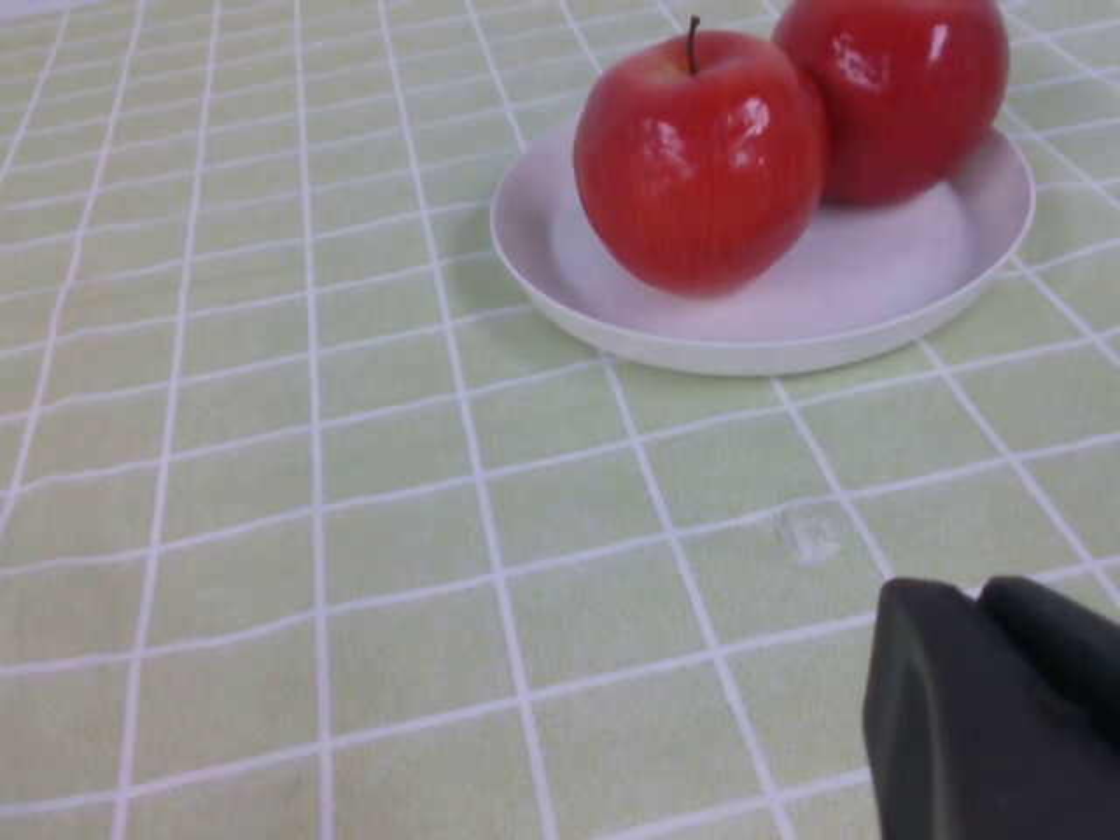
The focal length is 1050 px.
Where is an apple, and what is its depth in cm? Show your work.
Position in the image: (702, 132)
Opposite edges: (592, 225), (816, 91)
Span in pixels = sqrt((816 - 592)**2 + (225 - 91)**2) = 261 px
Physical span ~ 7.8 cm
Distance from the camera = focal length * physical span / span in pixels = 1050 * 7.8 / 261 = 31.4 cm
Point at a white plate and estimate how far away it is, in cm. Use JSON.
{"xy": [872, 279], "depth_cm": 35.4}
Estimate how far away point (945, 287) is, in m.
0.34
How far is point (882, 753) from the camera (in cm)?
10.9
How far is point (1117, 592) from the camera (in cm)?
25.3
